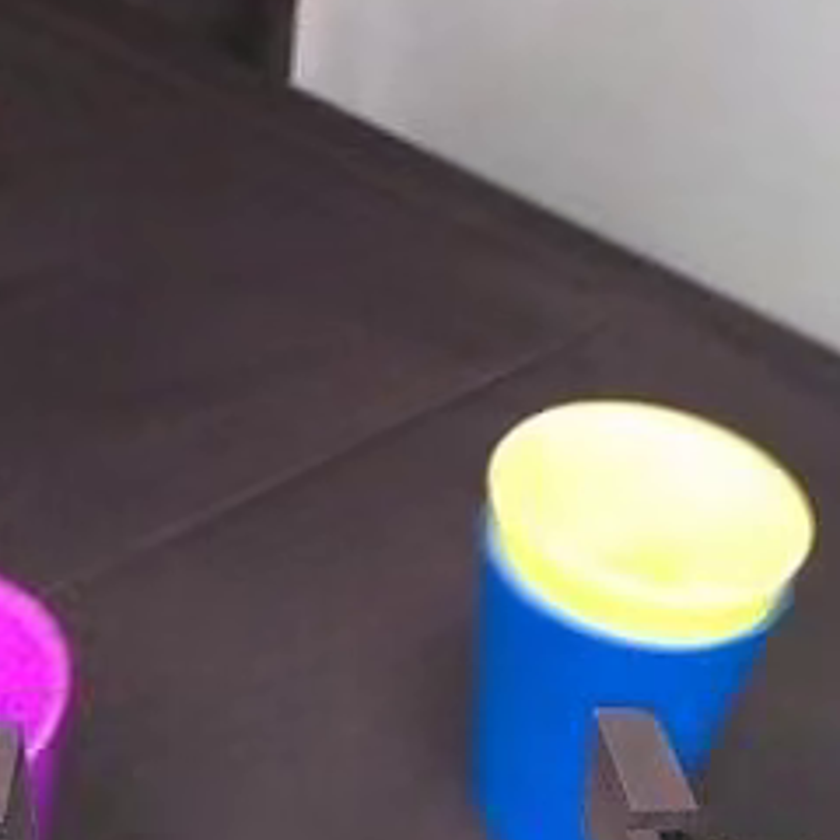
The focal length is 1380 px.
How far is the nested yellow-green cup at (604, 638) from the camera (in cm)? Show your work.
Physical size ≈ 5.6 cm
Endpoints: (476, 590), (741, 690)
Size in pixels = sqrt((741 - 476)^2 + (690 - 590)^2) = 283 px
Distance from the camera = focal length * physical size / size in pixels = 1380 * 5.6 / 283 = 27.3 cm
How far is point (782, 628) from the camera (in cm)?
38.7
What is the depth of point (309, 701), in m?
0.355
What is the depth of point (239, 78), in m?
0.724
